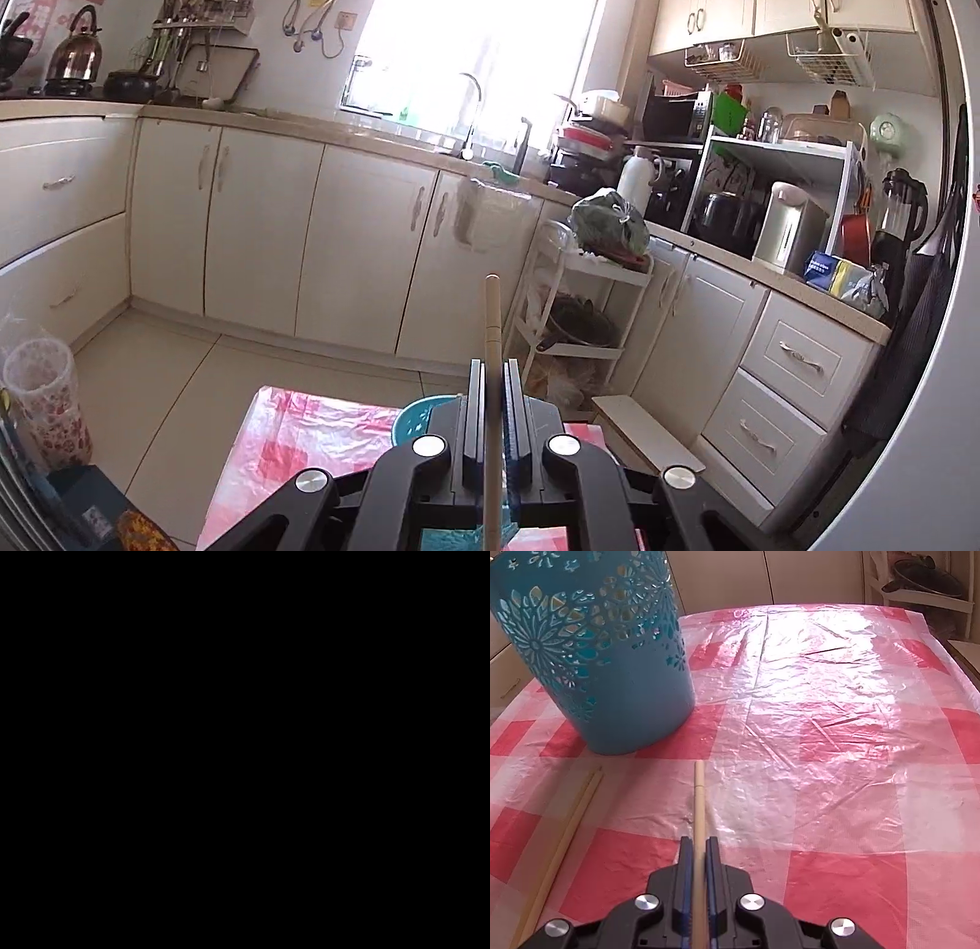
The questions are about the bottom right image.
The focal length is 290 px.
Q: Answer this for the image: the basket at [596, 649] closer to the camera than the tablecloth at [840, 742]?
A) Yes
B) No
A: A
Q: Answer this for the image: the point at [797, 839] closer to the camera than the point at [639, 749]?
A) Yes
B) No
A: A
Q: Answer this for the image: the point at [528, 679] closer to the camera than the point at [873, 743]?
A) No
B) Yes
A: A
